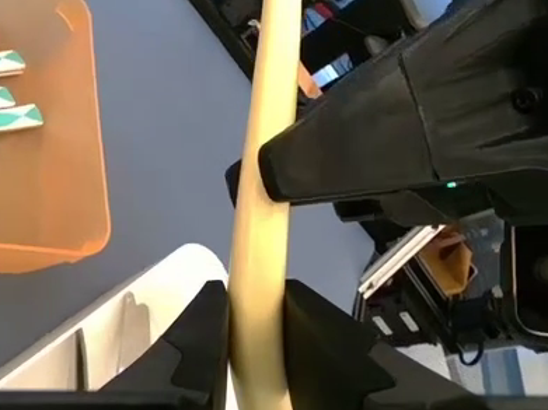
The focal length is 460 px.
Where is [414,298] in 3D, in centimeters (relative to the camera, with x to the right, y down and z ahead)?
(21.4, 14.7, 73.8)

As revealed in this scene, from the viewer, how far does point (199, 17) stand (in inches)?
21.21

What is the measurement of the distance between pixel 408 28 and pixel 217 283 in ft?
2.86

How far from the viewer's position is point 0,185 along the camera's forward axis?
0.26m

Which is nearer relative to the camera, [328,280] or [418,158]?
[418,158]

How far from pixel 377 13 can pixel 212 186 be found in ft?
1.95

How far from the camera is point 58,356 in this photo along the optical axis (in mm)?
253

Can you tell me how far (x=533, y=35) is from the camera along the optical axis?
10.9 centimetres

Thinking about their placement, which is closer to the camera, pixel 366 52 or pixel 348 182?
pixel 348 182

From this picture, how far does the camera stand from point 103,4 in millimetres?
410

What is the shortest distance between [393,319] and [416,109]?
0.71 meters

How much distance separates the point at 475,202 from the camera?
0.12 metres

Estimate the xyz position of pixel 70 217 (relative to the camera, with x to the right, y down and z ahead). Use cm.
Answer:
(-12.4, 0.8, 26.2)

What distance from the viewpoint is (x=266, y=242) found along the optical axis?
10.5 cm

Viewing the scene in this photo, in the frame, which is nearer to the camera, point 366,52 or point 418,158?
point 418,158

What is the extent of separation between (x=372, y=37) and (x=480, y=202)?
2.741ft

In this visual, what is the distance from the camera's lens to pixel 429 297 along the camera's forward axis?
0.76 meters

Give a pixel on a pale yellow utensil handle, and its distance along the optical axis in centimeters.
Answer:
(261,230), 10.6 centimeters
